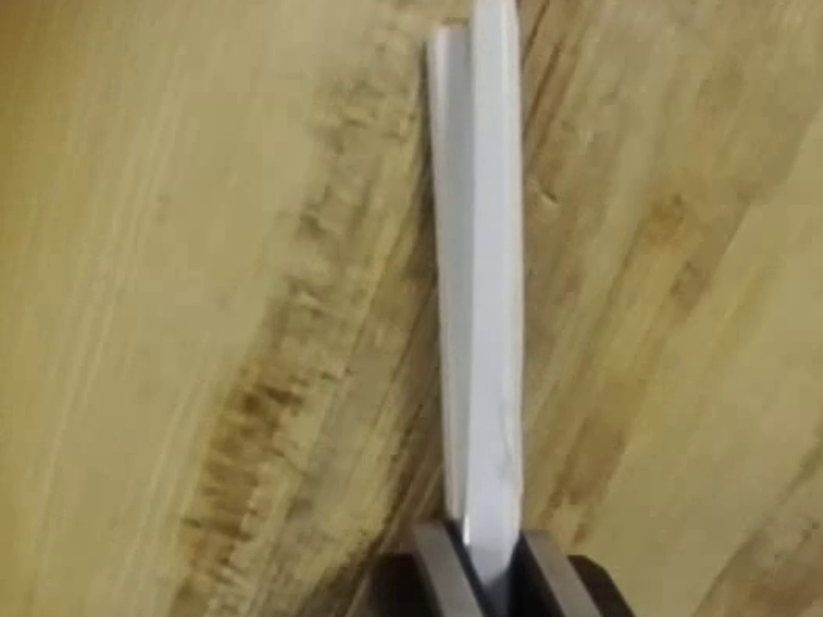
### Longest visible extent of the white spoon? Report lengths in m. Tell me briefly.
Roughly 0.083m at its longest.

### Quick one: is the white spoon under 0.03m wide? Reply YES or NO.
YES

